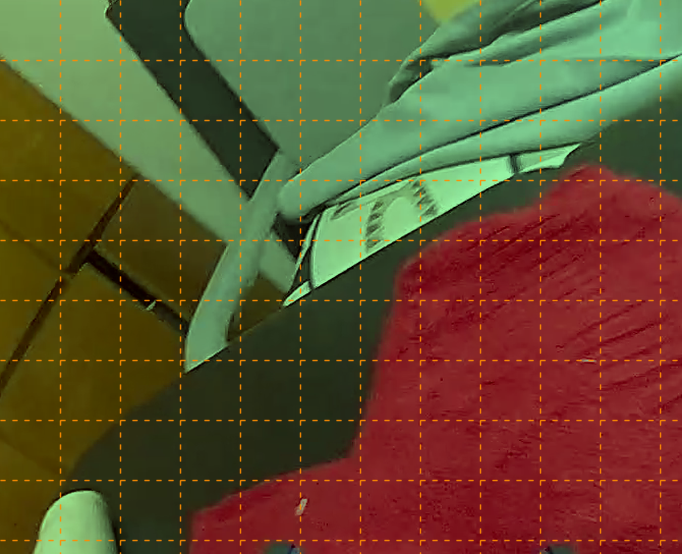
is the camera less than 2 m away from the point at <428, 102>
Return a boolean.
true
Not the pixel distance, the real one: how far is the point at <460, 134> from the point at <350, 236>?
Around 0.193 m, point to point.
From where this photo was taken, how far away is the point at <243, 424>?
That's 0.492 m.
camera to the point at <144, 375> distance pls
1.299 m.
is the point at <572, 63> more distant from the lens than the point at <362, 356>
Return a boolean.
true
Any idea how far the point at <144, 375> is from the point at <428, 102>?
It comes to 0.861 m.
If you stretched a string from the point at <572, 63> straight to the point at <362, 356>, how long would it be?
Around 0.429 m.
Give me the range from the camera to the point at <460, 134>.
I'd estimate 0.720 m.
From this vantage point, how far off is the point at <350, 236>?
I'd estimate 0.806 m.
